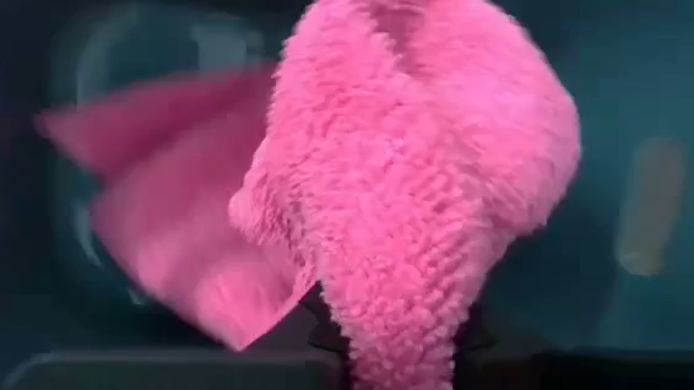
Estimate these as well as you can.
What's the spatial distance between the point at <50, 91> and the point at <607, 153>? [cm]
Around 25.1 cm.
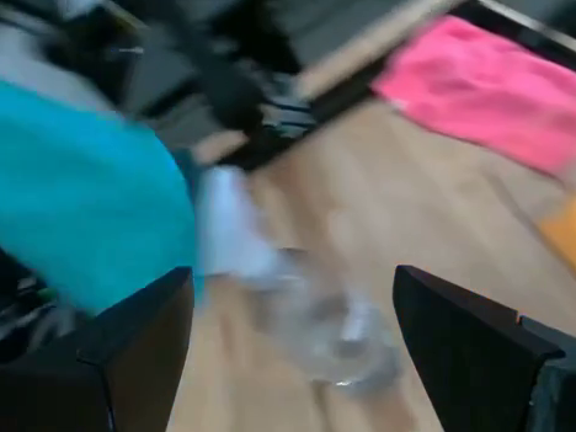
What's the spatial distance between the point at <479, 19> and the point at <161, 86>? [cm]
Around 73.2 cm.
